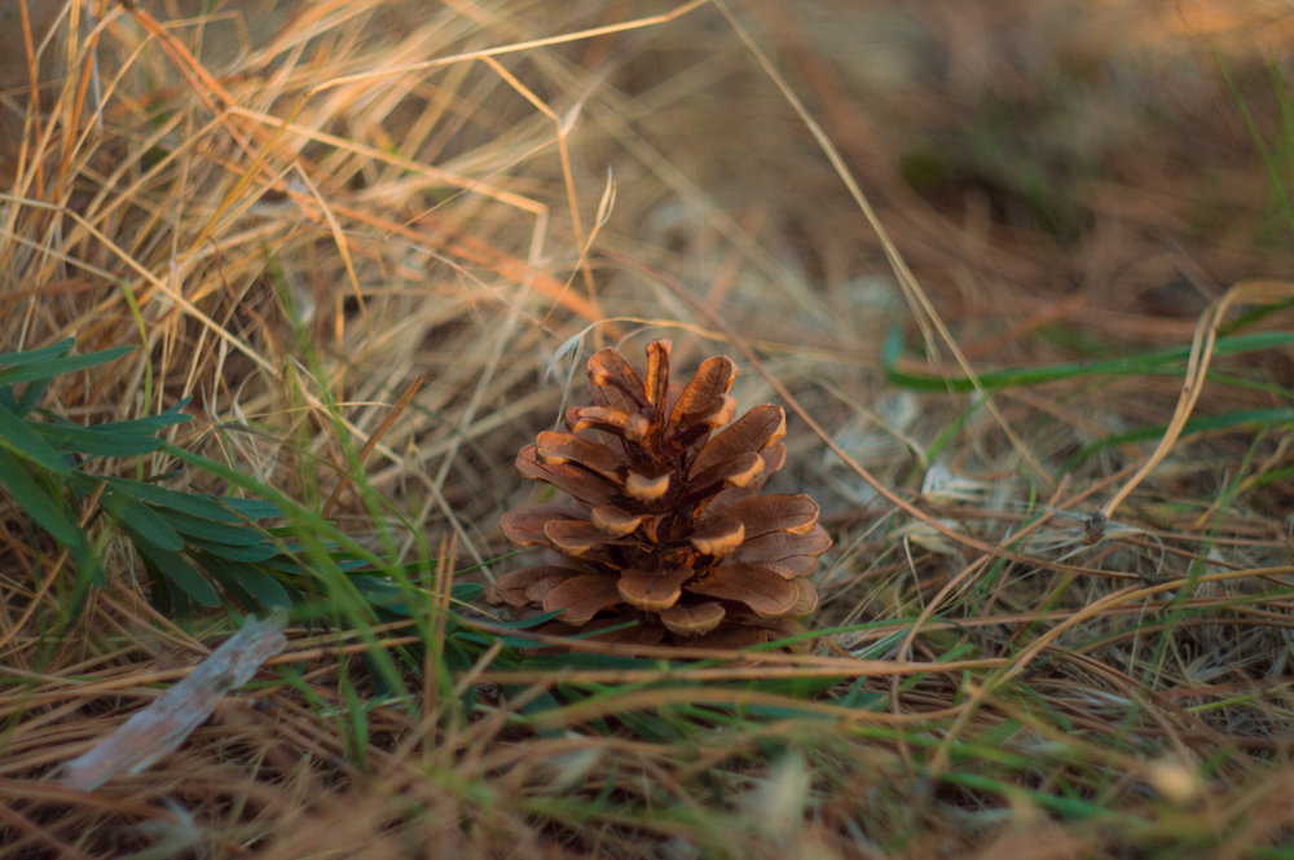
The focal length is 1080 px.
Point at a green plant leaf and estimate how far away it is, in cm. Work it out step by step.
Location: (184, 501)
Endpoints: (108, 484), (281, 515)
Apparent size = √((281 - 108)² + (515 - 484)²) = 176 px
Real size ≈ 3.5 cm
Distance = focal length × real size / apparent size = 1080 × 3.5 / 176 = 21.5 cm
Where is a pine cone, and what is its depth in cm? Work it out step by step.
Location: (667, 514)
Endpoints: (535, 444), (817, 596)
Apparent size = √((817 - 535)² + (596 - 444)²) = 320 px
Real size ≈ 6.6 cm
Distance = focal length × real size / apparent size = 1080 × 6.6 / 320 = 22.3 cm
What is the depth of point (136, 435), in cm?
21.9
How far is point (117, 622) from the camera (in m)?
0.228
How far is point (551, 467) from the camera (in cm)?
22.5
